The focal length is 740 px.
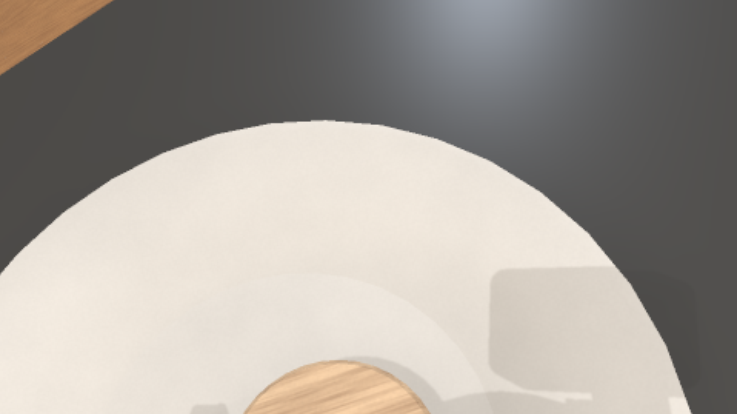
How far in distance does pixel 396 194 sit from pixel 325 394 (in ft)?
0.20

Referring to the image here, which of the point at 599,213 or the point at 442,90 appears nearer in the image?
the point at 599,213

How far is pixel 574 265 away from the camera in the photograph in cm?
18.2

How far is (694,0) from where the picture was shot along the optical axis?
243mm

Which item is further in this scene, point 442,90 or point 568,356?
point 442,90

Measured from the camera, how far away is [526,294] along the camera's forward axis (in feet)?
0.61

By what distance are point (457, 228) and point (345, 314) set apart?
38 mm

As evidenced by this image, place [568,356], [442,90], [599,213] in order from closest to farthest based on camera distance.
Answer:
[568,356]
[599,213]
[442,90]

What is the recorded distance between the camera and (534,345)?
0.597ft

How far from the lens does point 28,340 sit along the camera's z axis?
0.636 ft

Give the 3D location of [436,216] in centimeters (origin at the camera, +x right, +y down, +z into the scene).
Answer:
(1.8, 0.3, 19.9)

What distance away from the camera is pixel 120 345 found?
7.85 inches

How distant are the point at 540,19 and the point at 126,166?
0.14 m

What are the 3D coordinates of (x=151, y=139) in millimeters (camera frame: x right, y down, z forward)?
(-71, -22, 242)

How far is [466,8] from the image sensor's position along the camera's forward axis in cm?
25.3

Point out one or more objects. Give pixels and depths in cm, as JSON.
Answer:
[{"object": "plate", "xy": [279, 287], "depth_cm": 20.5}]

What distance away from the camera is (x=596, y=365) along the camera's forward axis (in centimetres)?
17.3

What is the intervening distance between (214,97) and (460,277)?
0.353 feet
